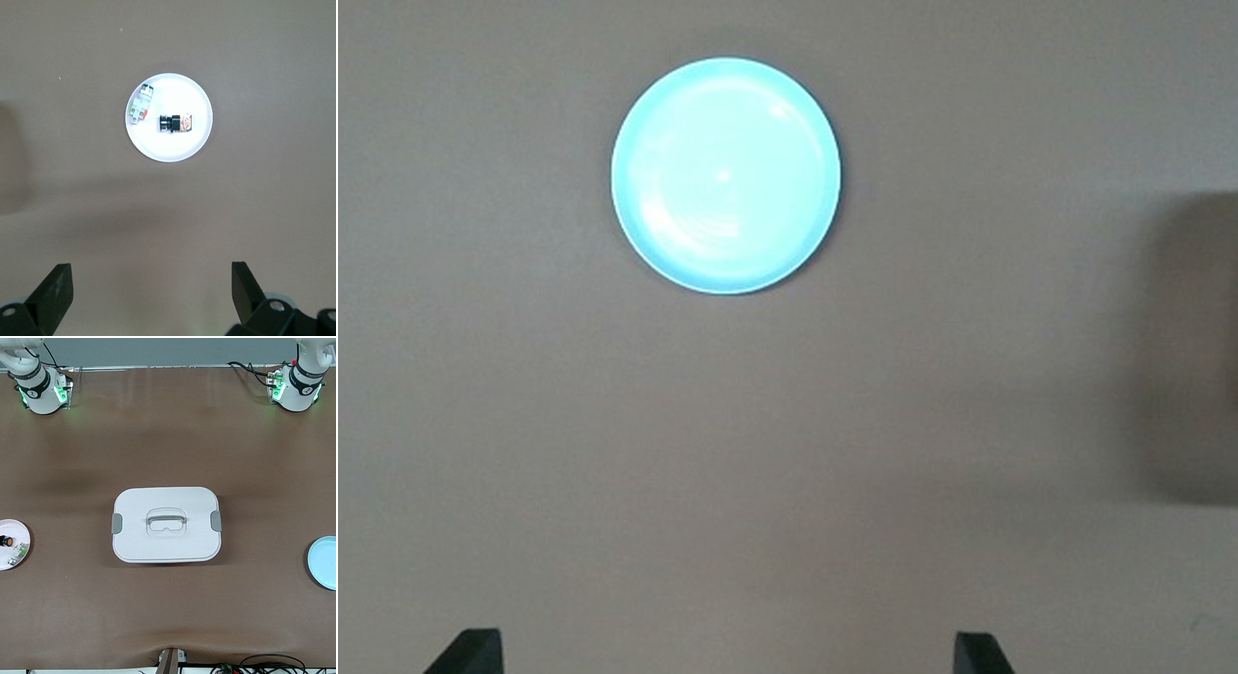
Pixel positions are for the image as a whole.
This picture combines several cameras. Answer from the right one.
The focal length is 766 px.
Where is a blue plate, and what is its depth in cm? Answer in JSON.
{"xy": [727, 173], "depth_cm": 62.3}
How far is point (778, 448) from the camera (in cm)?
65.6
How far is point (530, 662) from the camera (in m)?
0.70
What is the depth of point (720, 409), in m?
0.66
